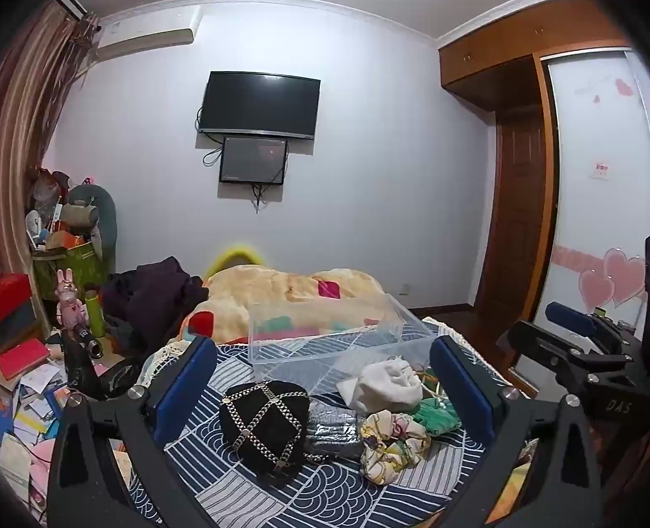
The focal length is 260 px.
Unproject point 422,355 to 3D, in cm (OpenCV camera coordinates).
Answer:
(14.1, 13.3, 33.7)

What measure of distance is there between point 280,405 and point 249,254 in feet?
4.780

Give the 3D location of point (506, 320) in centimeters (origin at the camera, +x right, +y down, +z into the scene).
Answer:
(161.1, 49.7, 183.2)

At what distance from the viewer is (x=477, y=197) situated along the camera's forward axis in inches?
80.55

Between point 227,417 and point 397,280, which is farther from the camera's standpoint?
point 397,280

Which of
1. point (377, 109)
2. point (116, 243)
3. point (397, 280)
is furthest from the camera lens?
point (397, 280)

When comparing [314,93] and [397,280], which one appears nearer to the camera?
[314,93]

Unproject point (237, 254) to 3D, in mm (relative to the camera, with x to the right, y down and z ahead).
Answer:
(-560, -61, 1580)

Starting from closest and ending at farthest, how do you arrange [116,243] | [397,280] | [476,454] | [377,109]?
[476,454] → [116,243] → [377,109] → [397,280]

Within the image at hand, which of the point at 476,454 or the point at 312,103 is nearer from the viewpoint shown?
the point at 476,454

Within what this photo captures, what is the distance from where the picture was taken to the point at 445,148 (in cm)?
182.4

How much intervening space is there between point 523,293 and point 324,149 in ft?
6.338

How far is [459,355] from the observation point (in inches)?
3.56

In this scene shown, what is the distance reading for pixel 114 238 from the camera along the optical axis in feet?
4.009

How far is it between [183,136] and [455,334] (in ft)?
5.635

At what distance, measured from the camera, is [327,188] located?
5.432 ft

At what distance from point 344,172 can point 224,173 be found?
31.04 inches

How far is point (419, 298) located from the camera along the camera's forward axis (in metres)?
2.117

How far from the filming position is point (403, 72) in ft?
5.111

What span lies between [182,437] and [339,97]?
1.885 meters

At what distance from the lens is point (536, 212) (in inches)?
60.35

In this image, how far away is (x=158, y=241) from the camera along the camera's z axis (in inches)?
55.90

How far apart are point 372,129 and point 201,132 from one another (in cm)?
115.1
